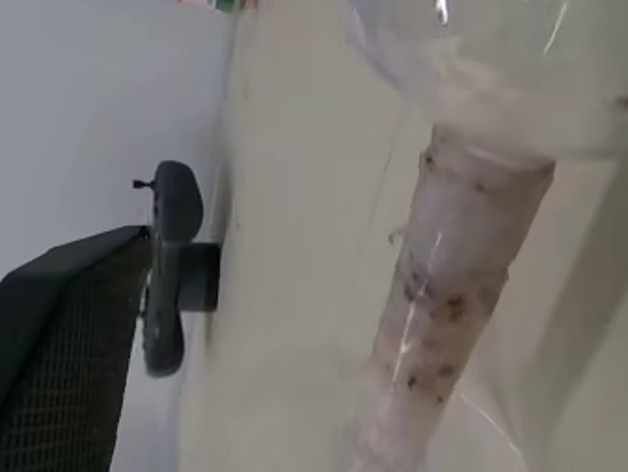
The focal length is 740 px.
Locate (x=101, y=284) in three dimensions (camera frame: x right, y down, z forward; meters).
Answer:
(-0.024, 0.005, 0.083)

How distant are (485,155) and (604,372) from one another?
0.05m

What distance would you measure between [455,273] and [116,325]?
0.144 ft

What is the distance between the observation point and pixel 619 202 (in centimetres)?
11.6

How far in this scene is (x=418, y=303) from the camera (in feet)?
0.34

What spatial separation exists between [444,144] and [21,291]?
0.168 feet

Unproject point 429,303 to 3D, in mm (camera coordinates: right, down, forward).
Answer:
(16, 9, 103)

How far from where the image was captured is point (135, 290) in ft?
0.32

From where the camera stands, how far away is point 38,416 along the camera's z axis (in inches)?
2.62

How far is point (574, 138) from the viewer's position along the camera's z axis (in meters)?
0.08

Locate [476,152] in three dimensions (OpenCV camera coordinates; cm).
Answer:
(2.0, -1.0, 8.8)

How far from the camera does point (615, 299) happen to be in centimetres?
11.7

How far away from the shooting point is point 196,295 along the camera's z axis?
2.092ft

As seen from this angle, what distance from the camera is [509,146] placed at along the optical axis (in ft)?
0.28

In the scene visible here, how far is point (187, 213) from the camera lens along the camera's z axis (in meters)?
0.58
